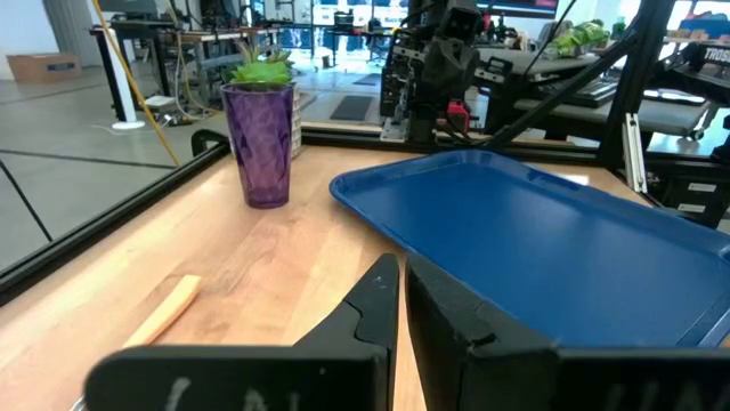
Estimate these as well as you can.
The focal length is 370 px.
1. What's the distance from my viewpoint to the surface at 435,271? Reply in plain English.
The distance from the camera to the surface at 435,271 is 9.1 cm.
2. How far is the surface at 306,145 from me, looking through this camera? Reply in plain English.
The z-distance from the camera to the surface at 306,145 is 77.4 cm.
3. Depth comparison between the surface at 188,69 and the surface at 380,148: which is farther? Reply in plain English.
In this photo, of the surface at 188,69 and the surface at 380,148, the more distant one is the surface at 188,69.
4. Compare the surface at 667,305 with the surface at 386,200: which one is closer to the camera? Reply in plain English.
Comparing the surface at 667,305 with the surface at 386,200, the nearer to the camera is the surface at 667,305.
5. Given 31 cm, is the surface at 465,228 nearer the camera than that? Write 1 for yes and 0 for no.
0
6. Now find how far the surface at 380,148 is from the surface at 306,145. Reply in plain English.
The segment joining the surface at 306,145 and the surface at 380,148 has a length of 15.6 cm.
